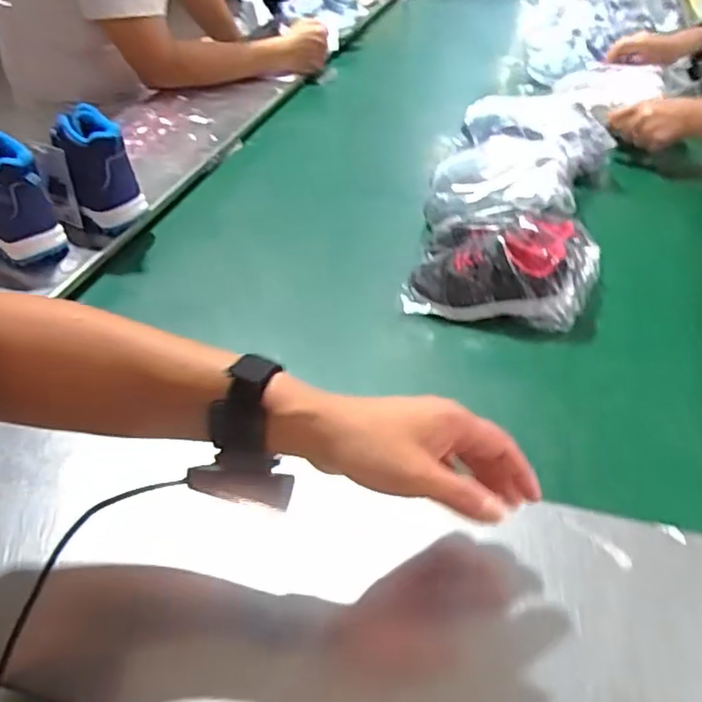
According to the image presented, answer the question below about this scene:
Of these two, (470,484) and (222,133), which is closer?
(470,484)

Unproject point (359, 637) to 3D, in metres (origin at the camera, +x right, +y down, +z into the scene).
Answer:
(0.007, 0.246, 0.557)

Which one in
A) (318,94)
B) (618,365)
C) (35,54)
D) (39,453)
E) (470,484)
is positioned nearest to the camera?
(470,484)

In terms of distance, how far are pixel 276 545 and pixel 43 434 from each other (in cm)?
24.6

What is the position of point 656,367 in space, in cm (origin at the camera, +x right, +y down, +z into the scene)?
(31.9, 1.7, 68.0)

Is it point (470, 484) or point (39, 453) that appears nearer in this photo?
point (470, 484)

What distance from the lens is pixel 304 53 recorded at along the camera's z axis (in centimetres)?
133.1

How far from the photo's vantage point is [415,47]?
65.42 inches

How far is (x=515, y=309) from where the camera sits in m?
0.733

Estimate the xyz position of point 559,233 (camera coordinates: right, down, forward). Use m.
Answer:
(0.249, -0.140, 0.777)

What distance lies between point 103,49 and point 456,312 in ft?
3.106

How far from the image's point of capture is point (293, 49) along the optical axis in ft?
4.333

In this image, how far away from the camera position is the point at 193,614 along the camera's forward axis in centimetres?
53.0

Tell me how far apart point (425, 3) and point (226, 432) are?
6.554 feet

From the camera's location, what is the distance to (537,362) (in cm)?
68.9

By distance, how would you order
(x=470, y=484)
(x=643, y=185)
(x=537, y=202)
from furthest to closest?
(x=643, y=185) → (x=537, y=202) → (x=470, y=484)

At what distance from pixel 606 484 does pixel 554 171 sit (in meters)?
0.416

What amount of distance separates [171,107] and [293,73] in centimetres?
28.1

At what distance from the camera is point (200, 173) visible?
40.67 inches

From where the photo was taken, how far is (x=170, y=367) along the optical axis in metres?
0.399

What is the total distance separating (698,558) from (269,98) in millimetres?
1084

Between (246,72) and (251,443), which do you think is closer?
(251,443)

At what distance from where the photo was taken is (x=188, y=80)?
1.312m
